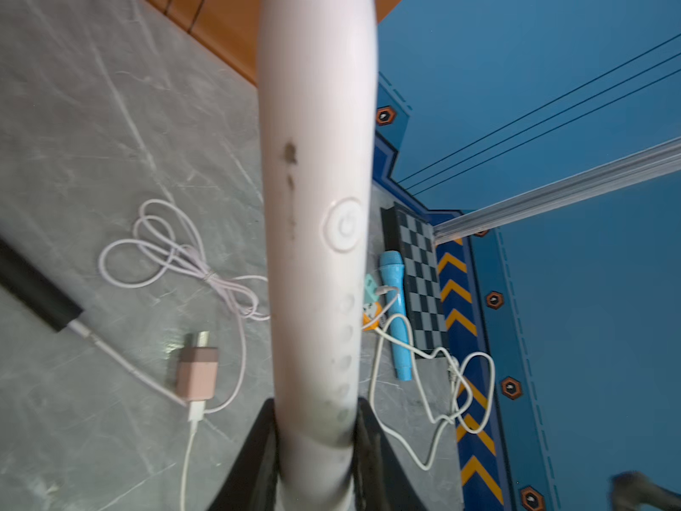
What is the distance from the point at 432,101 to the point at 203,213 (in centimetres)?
44.6

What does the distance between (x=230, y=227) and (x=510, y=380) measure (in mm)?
715

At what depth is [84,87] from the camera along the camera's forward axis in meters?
0.284

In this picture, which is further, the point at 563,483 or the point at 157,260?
the point at 563,483

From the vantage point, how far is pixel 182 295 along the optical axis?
1.021 feet

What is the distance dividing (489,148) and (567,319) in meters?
0.394

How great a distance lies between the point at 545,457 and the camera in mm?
637

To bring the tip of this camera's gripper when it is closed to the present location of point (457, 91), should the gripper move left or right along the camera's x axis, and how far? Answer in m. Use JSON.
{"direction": "right", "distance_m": 0.213}

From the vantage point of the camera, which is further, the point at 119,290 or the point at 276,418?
the point at 119,290

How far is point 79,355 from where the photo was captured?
0.236 m

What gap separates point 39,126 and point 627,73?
809mm

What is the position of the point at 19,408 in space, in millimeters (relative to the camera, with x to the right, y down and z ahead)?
(-249, 111, 203)

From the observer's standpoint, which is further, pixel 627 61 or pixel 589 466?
pixel 589 466

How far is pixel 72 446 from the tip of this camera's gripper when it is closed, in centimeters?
26.7

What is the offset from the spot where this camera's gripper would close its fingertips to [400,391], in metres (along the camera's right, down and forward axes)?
(0.119, 0.196, 0.470)

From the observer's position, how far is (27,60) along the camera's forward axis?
0.830 feet

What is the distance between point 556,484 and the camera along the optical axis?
615mm

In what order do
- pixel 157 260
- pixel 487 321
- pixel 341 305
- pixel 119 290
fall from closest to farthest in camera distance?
pixel 341 305, pixel 119 290, pixel 157 260, pixel 487 321

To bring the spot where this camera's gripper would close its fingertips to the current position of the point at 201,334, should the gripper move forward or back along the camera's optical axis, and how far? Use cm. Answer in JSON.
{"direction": "forward", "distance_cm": 21.6}

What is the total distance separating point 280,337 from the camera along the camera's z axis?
0.065 metres

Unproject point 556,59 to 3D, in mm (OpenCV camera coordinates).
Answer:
(339, -290, 478)

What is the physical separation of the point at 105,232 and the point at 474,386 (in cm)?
82.3

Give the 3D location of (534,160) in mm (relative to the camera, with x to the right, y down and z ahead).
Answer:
(433, -200, 680)

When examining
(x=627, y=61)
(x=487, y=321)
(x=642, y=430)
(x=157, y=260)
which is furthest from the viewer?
(x=487, y=321)

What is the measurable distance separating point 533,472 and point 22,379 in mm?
852

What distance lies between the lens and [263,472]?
0.060 meters

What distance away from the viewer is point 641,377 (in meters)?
0.584
